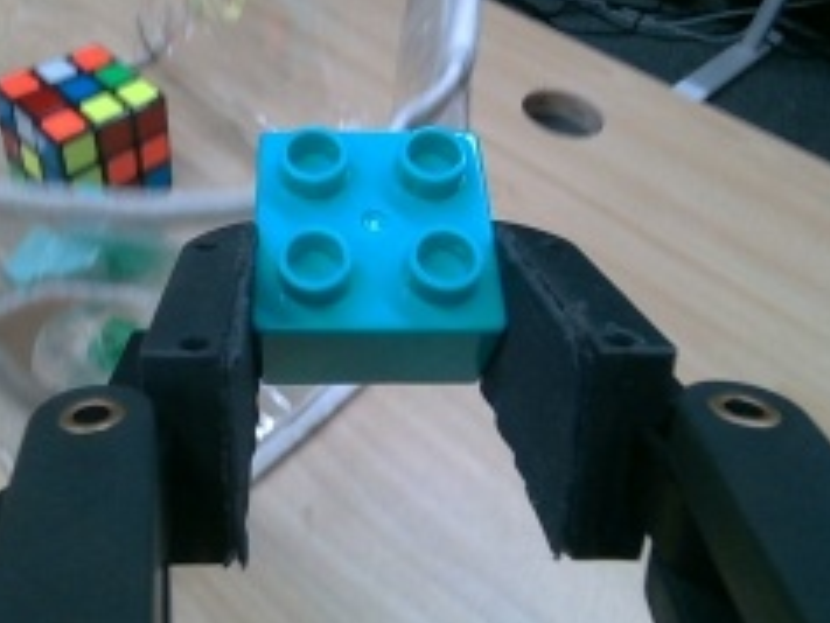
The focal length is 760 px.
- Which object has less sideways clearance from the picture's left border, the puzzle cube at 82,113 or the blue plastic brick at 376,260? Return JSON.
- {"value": "the puzzle cube"}
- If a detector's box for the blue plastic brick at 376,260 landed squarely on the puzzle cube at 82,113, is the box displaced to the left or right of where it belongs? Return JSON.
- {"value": "left"}
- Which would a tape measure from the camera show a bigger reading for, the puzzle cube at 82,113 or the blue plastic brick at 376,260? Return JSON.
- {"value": "the puzzle cube"}
